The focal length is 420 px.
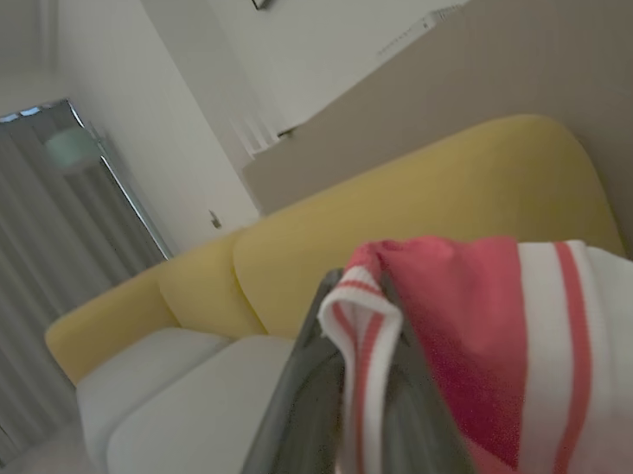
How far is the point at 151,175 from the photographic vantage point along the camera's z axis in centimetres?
268.5

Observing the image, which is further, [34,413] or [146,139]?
[34,413]

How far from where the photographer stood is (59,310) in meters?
3.050

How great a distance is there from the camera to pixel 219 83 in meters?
1.844

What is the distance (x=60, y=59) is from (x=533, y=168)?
3350 mm

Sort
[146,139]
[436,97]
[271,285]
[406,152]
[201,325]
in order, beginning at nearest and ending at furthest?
[436,97], [406,152], [271,285], [201,325], [146,139]

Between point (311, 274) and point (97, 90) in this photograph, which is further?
point (97, 90)

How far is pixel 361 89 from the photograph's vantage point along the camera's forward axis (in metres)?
1.095

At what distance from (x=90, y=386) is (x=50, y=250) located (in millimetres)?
1507

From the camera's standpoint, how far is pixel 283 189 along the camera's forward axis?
1.641m

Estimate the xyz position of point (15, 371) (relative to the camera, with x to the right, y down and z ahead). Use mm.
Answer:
(-1967, 887, 2862)

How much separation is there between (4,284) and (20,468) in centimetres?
116.8

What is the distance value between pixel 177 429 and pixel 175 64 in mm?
1412

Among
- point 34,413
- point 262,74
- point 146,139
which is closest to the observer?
point 262,74

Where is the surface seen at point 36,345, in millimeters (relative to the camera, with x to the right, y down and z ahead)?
(-1878, 736, 2946)

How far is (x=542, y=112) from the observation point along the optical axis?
76.8 cm

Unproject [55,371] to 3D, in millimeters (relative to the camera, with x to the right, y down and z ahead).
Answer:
(-1772, 922, 2970)

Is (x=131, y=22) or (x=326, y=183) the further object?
(x=131, y=22)

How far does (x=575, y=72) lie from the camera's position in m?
0.696

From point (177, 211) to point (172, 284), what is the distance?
594mm

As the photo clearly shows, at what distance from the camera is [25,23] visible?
277.5 centimetres

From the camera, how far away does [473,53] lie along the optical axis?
824 millimetres

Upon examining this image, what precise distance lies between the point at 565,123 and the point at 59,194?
11.015ft
